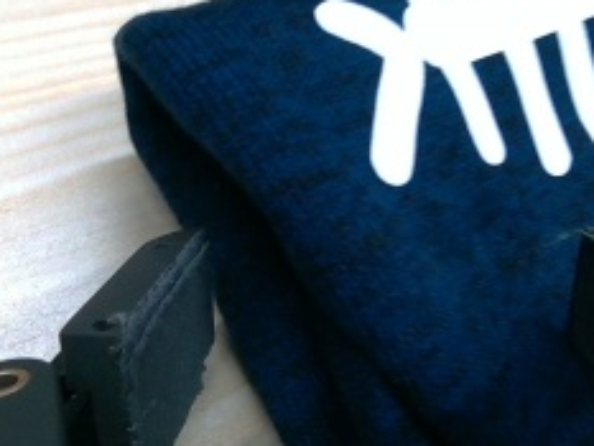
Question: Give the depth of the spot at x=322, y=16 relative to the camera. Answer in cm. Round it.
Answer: 10 cm

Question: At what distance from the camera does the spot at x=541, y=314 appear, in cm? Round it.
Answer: 10 cm

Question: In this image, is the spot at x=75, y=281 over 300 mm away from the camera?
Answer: no

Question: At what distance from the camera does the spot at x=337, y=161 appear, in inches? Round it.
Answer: 4 in

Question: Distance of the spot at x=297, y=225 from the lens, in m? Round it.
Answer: 0.09 m

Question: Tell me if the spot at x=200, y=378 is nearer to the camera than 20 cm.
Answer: yes

